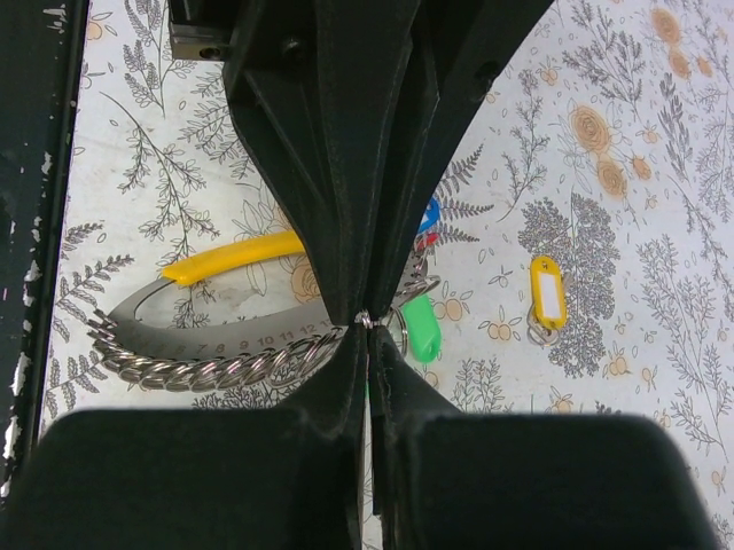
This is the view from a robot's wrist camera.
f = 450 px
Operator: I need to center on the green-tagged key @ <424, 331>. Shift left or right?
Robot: It's right for the green-tagged key @ <424, 331>.
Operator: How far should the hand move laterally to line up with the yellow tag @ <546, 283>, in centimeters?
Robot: 11.2 cm to the right to line up with the yellow tag @ <546, 283>.
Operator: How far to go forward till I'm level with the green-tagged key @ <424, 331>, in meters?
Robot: I'd say 0.050 m.
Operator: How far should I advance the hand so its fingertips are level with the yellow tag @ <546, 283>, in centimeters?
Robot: Around 10.0 cm to go.
